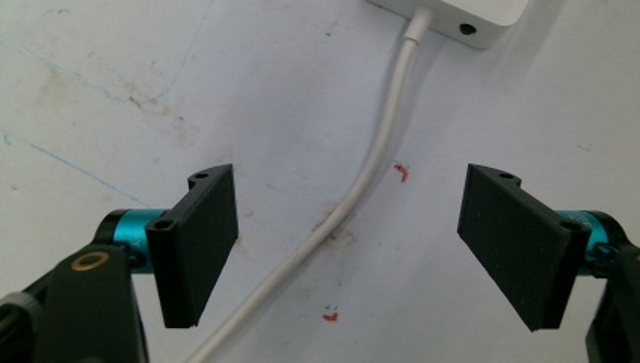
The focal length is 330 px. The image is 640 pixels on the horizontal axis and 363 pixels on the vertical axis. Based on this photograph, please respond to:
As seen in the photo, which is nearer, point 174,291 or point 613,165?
point 174,291

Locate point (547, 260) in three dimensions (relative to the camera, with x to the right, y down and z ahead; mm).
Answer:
(51, 18, 73)

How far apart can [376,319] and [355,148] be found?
0.10 meters

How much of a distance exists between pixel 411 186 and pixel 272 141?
3.47 inches

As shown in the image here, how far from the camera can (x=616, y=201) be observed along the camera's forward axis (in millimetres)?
184

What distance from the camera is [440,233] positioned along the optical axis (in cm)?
19.3

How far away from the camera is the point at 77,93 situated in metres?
0.21

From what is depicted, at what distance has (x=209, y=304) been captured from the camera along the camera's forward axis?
0.21m

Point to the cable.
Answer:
[378, 152]

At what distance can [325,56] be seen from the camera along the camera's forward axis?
19.8 centimetres

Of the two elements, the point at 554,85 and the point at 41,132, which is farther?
the point at 41,132

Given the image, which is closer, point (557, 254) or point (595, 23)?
point (557, 254)

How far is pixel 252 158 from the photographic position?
0.20 m

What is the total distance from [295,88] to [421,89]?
7.6 cm

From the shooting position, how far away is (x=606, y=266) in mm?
71

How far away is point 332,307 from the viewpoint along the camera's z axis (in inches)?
7.87

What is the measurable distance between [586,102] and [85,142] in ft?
1.01

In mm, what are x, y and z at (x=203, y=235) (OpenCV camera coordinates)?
(-30, 14, 83)
